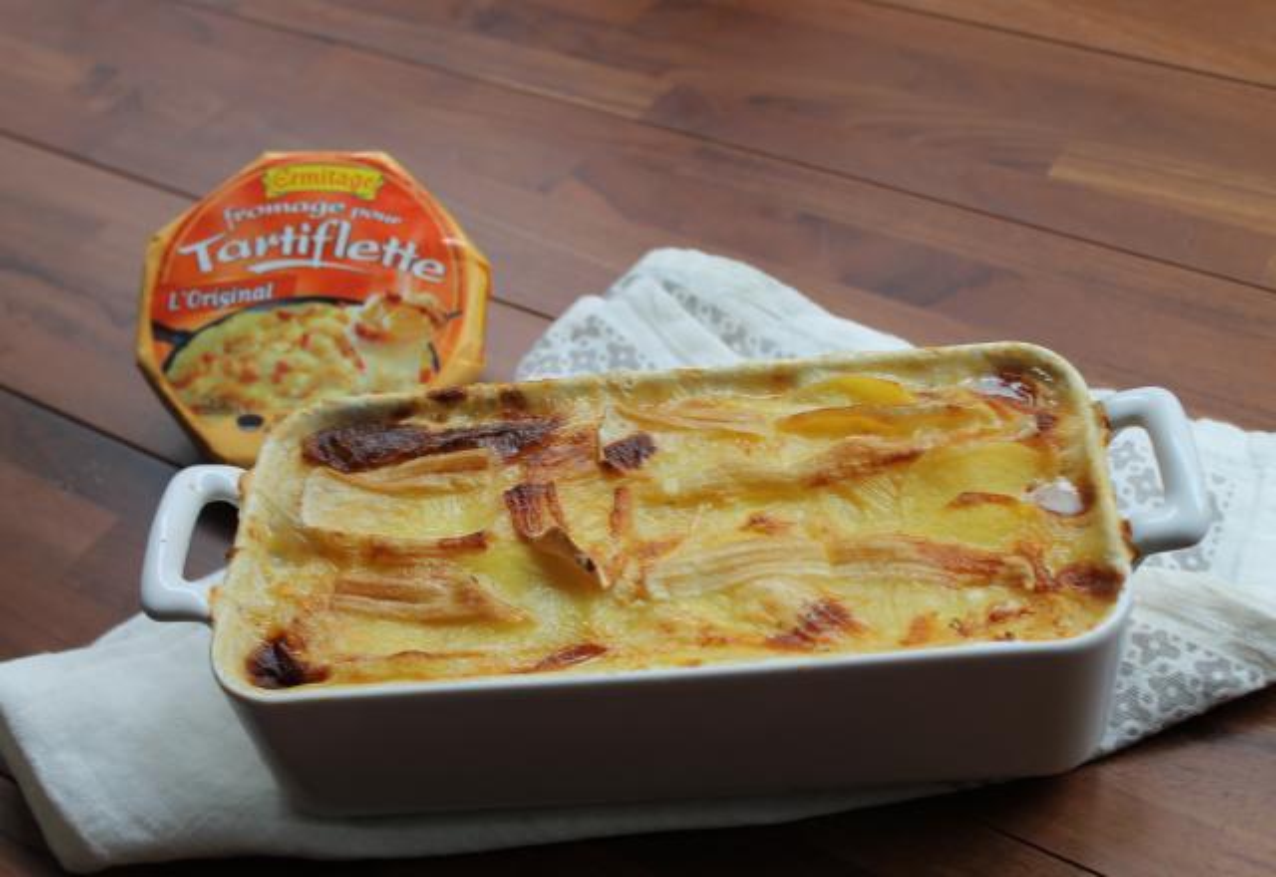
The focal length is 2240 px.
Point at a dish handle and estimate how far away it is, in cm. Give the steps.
Position in the image: (1171, 465)
Edges: (1147, 387), (1183, 547)
Span in pixels = √((1183 - 1147)² + (547 - 387)²) = 164 px
Actual span ≈ 4.6 cm
Depth = focal length × actual span / span in pixels = 2240 × 4.6 / 164 = 62.8 cm
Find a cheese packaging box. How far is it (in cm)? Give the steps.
Position in the image: (306, 295)
Edges: (138, 351), (469, 244)
Span in pixels = √((469 - 138)² + (351 - 244)²) = 348 px
Actual span ≈ 13.3 cm
Depth = focal length × actual span / span in pixels = 2240 × 13.3 / 348 = 85.6 cm
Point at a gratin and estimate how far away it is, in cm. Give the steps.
Position in the image: (676, 521)
Edges: (230, 569), (1107, 481)
Span in pixels = √((1107 - 230)² + (569 - 481)²) = 881 px
Actual span ≈ 26.1 cm
Depth = focal length × actual span / span in pixels = 2240 × 26.1 / 881 = 66.4 cm
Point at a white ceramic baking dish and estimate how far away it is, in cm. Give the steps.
Position in the image: (692, 700)
Edges: (246, 724), (1115, 668)
Span in pixels = √((1115 - 246)² + (724 - 668)²) = 871 px
Actual span ≈ 24.8 cm
Depth = focal length × actual span / span in pixels = 2240 × 24.8 / 871 = 63.8 cm
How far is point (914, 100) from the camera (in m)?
0.974
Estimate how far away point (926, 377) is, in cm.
69.1
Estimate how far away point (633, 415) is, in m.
0.694
